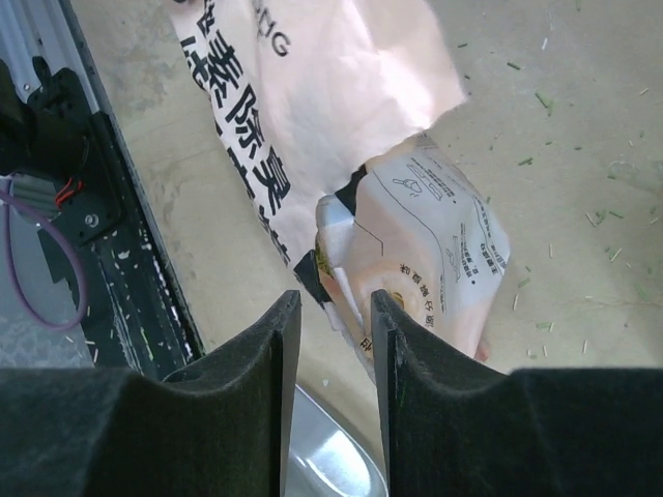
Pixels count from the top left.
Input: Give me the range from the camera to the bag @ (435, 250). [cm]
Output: The bag @ (435, 250) is at a depth of 18.5 centimetres.
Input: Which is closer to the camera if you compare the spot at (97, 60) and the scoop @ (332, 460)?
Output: In this photo, of the spot at (97, 60) and the scoop @ (332, 460), the one closer to the camera is the scoop @ (332, 460).
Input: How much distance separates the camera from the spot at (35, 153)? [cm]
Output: In this image, the depth of the spot at (35, 153) is roughly 37.8 centimetres.
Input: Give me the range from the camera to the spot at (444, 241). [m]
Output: The estimated depth of the spot at (444, 241) from the camera is 0.191 metres.
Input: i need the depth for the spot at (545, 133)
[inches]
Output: The depth of the spot at (545, 133) is 12.0 inches.
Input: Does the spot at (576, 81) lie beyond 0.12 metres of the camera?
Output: yes
